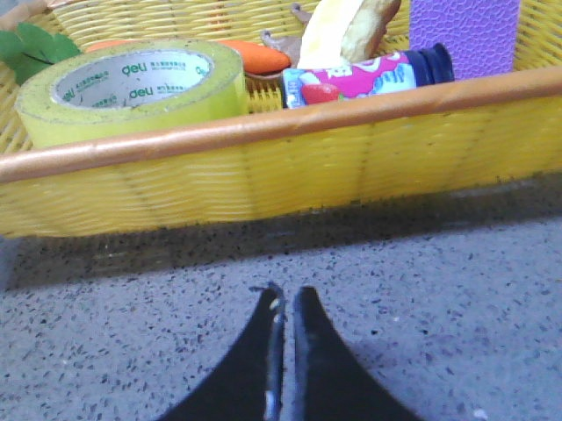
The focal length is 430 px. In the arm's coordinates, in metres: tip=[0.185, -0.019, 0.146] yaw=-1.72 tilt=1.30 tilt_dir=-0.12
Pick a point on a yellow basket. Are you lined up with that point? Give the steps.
Yellow basket: at (477, 132)
Where the gripper would land, going straight down: (302, 394)
Error right in the picture ≈ 0.073 m
Error up in the picture ≈ 0.062 m
Picture right, in the arm's axes = (cos(yaw), sin(yaw)) = (cos(-1.72), sin(-1.72)) = (-0.149, -0.989)
Picture up, in the arm's axes = (-sin(yaw), cos(yaw)) = (0.989, -0.149)
Move = error right × picture right + error up × picture up = 0.073 × (-0.149, -0.989) + 0.062 × (0.989, -0.149) = (0.050, -0.081) m
Goal = tip + move = (0.185, -0.019) + (0.050, -0.081) = (0.235, -0.100) m
Length of the move = √(0.050² + (-0.081)²) = 0.095 m
Lined up (within 0.02 m)? 0.095 ≥ 0.02, so no
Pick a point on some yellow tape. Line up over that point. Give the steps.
Yellow tape: at (143, 85)
Where the gripper would land, going straight down: (302, 394)
Error right in the picture ≈ -0.082 m
Error up in the picture ≈ 0.182 m
Picture right, in the arm's axes = (cos(yaw), sin(yaw)) = (cos(-1.72), sin(-1.72)) = (-0.149, -0.989)
Picture up, in the arm's axes = (-sin(yaw), cos(yaw)) = (0.989, -0.149)
Move = error right × picture right + error up × picture up = -0.082 × (-0.149, -0.989) + 0.182 × (0.989, -0.149) = (0.192, 0.054) m
Goal = tip + move = (0.185, -0.019) + (0.192, 0.054) = (0.377, 0.035) m
Length of the move = √(0.192² + 0.054²) = 0.199 m
Already lined up (within 0.02 m)? 0.199 ≥ 0.02, so no
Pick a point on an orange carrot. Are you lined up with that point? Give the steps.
Orange carrot: at (260, 59)
Where the gripper would land, going straight down: (302, 394)
Error right in the picture ≈ -0.013 m
Error up in the picture ≈ 0.237 m
Picture right, in the arm's axes = (cos(yaw), sin(yaw)) = (cos(-1.72), sin(-1.72)) = (-0.149, -0.989)
Picture up, in the arm's axes = (-sin(yaw), cos(yaw)) = (0.989, -0.149)
Move = error right × picture right + error up × picture up = -0.013 × (-0.149, -0.989) + 0.237 × (0.989, -0.149) = (0.236, -0.022) m
Goal = tip + move = (0.185, -0.019) + (0.236, -0.022) = (0.421, -0.041) m
Length of the move = √(0.236² + (-0.022)²) = 0.237 m
Lined up (within 0.02 m)? 0.237 ≥ 0.02, so no
